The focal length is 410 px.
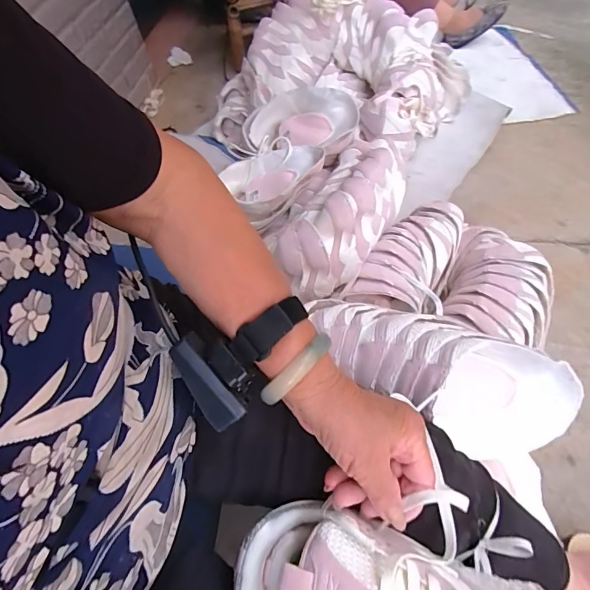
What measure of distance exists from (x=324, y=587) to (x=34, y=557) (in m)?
0.179

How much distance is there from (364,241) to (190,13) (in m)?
1.536

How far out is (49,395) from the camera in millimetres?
196

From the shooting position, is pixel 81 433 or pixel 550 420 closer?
pixel 81 433

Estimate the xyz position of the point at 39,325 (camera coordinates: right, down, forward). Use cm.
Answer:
(-12.1, 1.3, 18.9)

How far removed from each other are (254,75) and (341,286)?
0.634m

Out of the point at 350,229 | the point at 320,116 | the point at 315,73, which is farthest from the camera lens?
the point at 315,73

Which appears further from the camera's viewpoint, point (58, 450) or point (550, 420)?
point (550, 420)

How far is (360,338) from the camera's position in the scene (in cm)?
50.6

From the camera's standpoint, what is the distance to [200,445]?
373 millimetres

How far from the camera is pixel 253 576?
12.42 inches

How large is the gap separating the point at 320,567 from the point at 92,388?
19.8 cm

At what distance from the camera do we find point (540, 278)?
685mm

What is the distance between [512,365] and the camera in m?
0.498

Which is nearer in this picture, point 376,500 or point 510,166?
point 376,500

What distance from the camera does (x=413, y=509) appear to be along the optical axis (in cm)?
30.7

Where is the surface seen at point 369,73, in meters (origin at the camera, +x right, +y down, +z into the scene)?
(0.197, -0.595, 1.025)

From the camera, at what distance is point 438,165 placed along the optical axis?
3.471 feet

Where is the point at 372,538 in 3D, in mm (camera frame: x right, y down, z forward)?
(52, 165, 304)

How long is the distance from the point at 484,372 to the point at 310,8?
0.917 meters

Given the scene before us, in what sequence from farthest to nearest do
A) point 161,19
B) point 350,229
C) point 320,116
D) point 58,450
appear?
1. point 161,19
2. point 320,116
3. point 350,229
4. point 58,450

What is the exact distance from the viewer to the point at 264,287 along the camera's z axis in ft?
0.968

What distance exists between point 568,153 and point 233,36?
107.4cm
